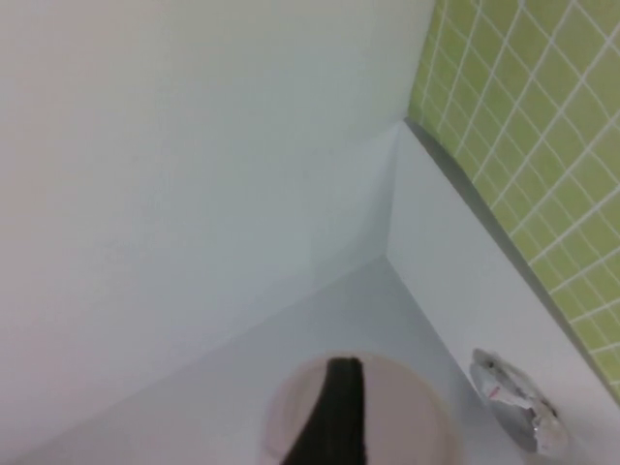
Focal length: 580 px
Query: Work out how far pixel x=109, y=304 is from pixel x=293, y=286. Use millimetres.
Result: Approximately 385 mm.
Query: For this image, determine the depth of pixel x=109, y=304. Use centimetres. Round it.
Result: Approximately 74 cm.
